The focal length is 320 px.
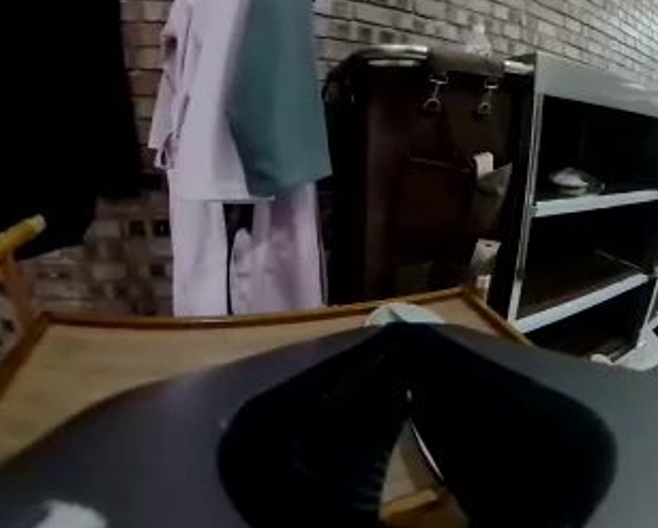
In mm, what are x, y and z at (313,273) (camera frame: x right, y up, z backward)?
(-25, -16, -554)

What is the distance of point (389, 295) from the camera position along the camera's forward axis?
61.4 centimetres

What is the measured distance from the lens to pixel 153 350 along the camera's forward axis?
0.408 metres

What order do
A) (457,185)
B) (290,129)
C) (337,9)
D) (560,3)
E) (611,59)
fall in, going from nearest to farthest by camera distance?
1. (290,129)
2. (457,185)
3. (337,9)
4. (560,3)
5. (611,59)

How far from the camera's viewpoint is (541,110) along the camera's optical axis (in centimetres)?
45.5

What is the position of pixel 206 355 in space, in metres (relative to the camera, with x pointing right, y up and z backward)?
(-0.148, -0.113, -0.410)

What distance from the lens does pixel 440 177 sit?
1.551 feet

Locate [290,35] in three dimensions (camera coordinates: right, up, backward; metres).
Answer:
(-0.060, 0.270, -0.335)

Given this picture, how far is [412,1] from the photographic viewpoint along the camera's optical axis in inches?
27.74

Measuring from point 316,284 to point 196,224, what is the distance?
0.722ft

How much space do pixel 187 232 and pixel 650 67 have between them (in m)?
2.291

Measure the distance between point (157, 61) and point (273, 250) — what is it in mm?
551

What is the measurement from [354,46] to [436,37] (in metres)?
0.270

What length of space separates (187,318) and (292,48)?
14.82 inches

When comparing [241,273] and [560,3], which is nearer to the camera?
[241,273]

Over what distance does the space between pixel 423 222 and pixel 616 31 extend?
157.8cm

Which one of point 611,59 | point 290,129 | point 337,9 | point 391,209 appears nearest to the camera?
point 290,129

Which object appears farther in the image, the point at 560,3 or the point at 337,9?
the point at 560,3

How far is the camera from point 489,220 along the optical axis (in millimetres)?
537

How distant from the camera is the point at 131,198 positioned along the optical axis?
0.783 m

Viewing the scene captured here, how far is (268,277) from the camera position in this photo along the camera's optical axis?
568 millimetres

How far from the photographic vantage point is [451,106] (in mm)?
455

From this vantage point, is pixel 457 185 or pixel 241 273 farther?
pixel 241 273
